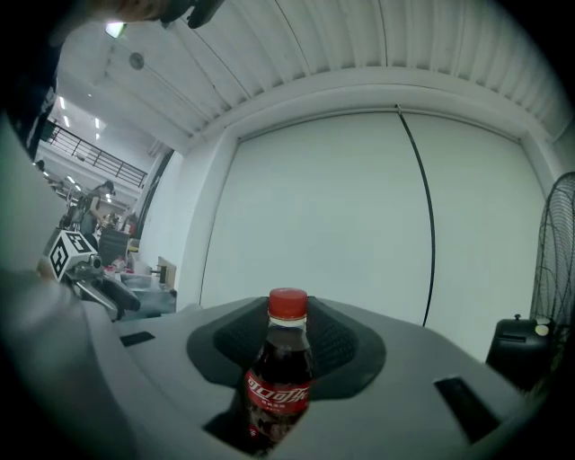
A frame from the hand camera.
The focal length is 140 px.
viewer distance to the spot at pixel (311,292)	74.3 cm
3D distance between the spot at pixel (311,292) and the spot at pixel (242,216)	79.0 cm
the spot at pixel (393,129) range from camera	74.5 cm
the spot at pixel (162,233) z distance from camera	135.9 cm
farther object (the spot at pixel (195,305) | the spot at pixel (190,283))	the spot at pixel (190,283)
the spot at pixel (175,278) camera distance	97.4 cm
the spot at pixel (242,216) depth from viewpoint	110.2 cm
